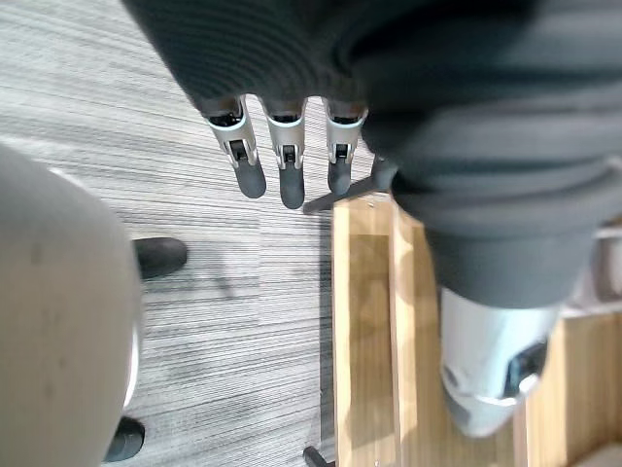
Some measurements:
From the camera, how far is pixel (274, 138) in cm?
13.5
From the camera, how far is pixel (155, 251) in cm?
44.9
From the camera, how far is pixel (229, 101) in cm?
9.2
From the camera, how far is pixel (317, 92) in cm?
7.9
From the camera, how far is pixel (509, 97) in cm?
4.2
